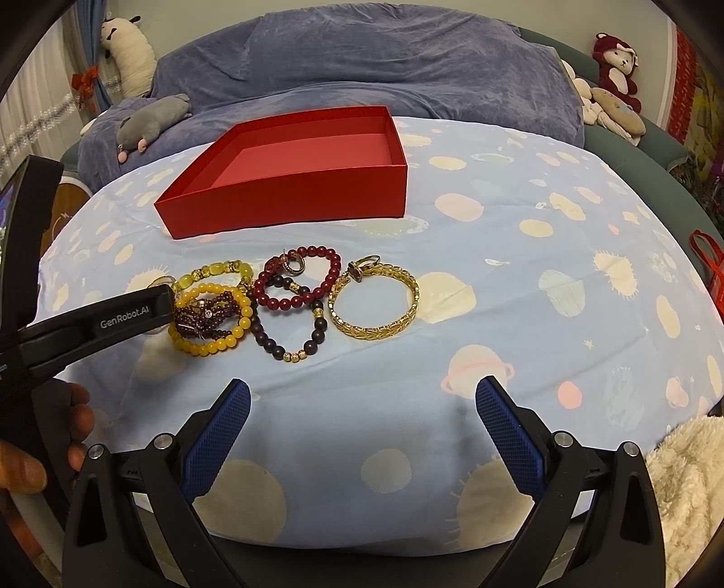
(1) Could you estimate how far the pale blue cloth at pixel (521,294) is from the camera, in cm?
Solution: 17.6 centimeters
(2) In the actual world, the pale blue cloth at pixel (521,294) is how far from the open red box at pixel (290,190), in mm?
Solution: 194 millimeters
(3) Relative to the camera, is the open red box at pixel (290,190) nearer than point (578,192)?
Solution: yes
